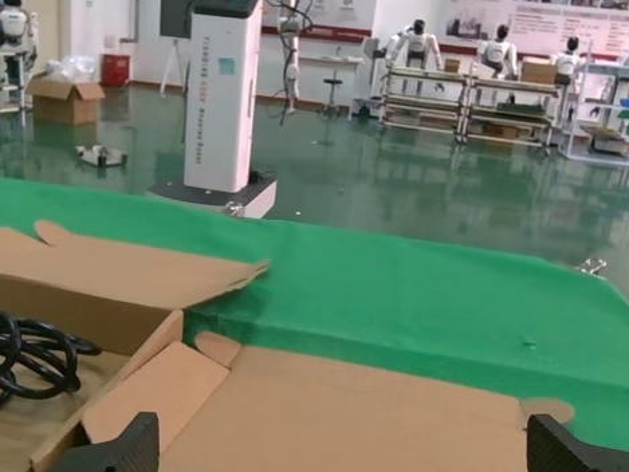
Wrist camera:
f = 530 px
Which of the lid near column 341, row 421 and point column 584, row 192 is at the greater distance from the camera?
point column 584, row 192
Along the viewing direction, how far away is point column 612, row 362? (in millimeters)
527
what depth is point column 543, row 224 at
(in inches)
142.2
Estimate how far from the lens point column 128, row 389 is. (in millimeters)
335
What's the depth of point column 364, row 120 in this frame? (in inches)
254.2
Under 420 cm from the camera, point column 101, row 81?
No.
